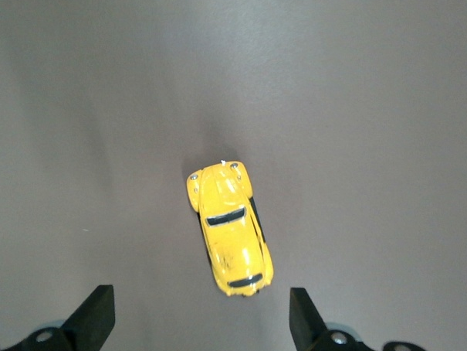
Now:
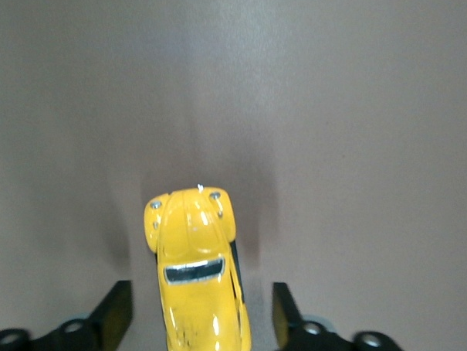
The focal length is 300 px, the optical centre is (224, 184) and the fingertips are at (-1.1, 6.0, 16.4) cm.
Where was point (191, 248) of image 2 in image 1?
[222, 203]
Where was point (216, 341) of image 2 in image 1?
[246, 263]
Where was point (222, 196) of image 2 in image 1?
[239, 166]
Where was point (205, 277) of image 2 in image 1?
[233, 220]
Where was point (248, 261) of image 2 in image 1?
[264, 212]
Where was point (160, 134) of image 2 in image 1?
[190, 128]
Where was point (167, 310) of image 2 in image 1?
[211, 245]
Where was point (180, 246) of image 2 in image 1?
[214, 202]
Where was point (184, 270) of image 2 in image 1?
[219, 218]
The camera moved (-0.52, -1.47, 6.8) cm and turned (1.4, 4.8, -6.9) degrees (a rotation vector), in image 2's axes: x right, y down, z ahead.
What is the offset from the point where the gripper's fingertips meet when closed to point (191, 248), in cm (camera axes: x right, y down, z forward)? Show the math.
Same point in image 1: (222, 203)
Lens distortion: small
Without the rotation = (222, 203) rotated by (-1.4, -4.8, 6.9) degrees = (194, 209)
Disparity in y = 209 - 248 = -39 px
Pixels from centre = 209 - 184 = 25 px
Depth = (focal length * move down - pixels from centre * move ahead) / disparity = (300 * (-1.47) - 25 * 6.8) / (-39) = (-441 - 170) / (-39) = -611 / (-39) = 15.7 cm
Right of the camera = (x - centre x) * depth / focal length = (191 - 224) * 15.7 / 300 = -1.7 cm
Down from the camera = (y - centre y) * depth / focal length = (248 - 184) * 15.7 / 300 = 3.3 cm
Offset = (right, down, depth) - fingertips = (-1.7, 3.3, 15.7) - (-1.1, 6.0, 16.4) = (-0.6, -2.7, -0.7) cm
Would closing now pinch that exact spot? no
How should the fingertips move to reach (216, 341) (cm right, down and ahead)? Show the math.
Same point in image 1: (246, 263)
Lens distortion: small
Without the rotation = (246, 263) rotated by (-1.4, -4.8, 6.9) degrees = (211, 271)
Disparity in y = 271 - 341 = -70 px
Pixels from centre = 271 - 184 = 87 px
Depth = (focal length * move down - pixels from centre * move ahead) / disparity = (300 * (-1.47) - 87 * 6.8) / (-70) = (-441 - 591.6) / (-70) = -1032.6 / (-70) = 14.8 cm
Right of the camera = (x - centre x) * depth / focal length = (216 - 224) * 14.8 / 300 = -0.4 cm
Down from the camera = (y - centre y) * depth / focal length = (341 - 184) * 14.8 / 300 = 7.7 cm
Offset = (right, down, depth) - fingertips = (-0.4, 7.7, 14.8) - (-1.1, 6.0, 16.4) = (0.7, 1.7, -1.6) cm
Would closing now pinch that exact spot? maybe
